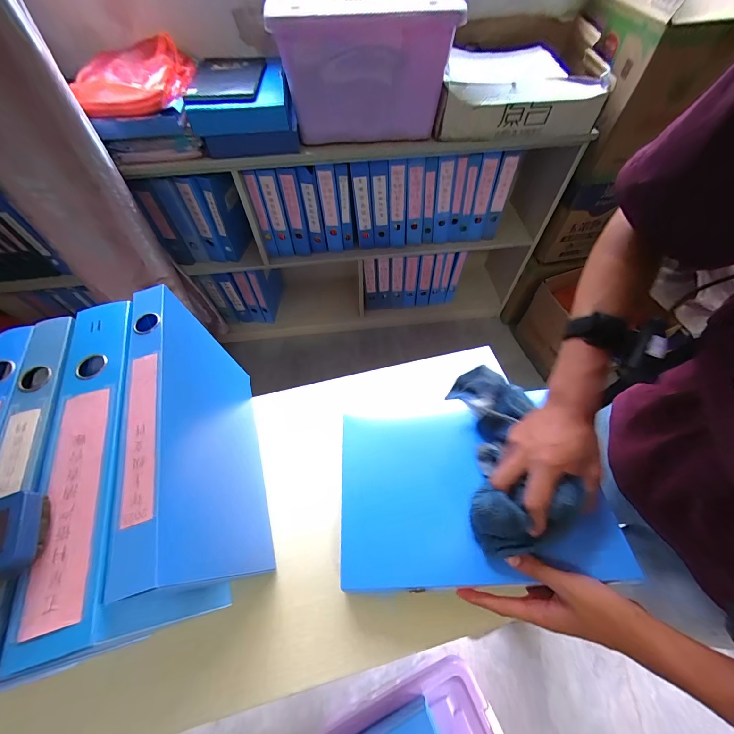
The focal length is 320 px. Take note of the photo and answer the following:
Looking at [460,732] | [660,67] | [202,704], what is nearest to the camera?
[202,704]

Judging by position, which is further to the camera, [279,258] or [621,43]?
[279,258]

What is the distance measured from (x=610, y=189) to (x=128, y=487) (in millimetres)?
1437

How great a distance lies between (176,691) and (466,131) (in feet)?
4.028

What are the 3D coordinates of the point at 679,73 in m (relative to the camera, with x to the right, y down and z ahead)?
(0.767, -0.719, 0.782)

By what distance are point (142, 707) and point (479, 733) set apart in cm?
72.4

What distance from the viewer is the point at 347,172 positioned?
37.49 inches

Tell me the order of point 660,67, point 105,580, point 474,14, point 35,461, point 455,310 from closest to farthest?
point 105,580 → point 35,461 → point 660,67 → point 474,14 → point 455,310

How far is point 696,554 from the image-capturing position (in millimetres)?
349

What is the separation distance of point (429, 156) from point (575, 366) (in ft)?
2.733

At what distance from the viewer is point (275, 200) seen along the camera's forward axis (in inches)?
39.60

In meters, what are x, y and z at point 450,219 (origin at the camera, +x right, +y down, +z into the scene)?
(0.298, -0.524, 1.134)

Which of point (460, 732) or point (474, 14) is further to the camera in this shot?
point (474, 14)

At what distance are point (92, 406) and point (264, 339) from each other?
129.5 cm

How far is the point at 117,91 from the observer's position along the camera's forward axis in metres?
0.737

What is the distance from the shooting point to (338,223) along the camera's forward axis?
43.92 inches

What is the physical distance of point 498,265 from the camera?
148.0 cm

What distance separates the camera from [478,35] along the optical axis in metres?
0.904

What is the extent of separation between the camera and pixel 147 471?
0.269 m

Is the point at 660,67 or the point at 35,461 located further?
the point at 660,67

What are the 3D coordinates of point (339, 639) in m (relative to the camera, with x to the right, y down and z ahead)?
(-0.033, 0.333, 0.389)

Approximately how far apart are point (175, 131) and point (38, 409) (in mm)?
815

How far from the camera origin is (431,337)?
1640 mm
